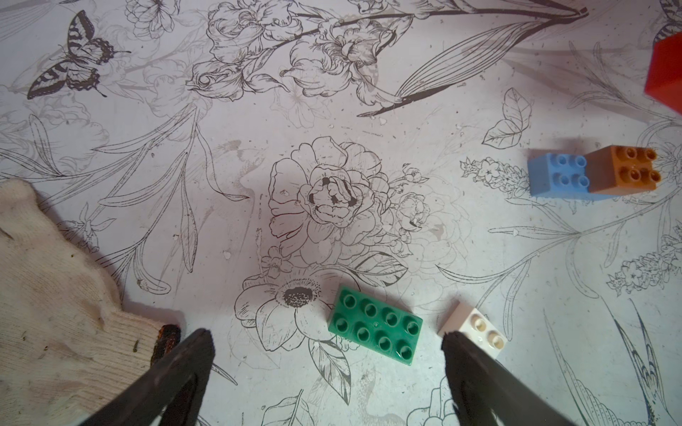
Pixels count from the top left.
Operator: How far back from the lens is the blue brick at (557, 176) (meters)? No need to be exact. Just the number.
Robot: 0.20
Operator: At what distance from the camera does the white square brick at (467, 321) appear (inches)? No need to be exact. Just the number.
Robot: 7
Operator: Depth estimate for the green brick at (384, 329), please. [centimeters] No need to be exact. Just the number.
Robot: 17
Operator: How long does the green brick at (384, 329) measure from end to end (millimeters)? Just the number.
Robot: 64
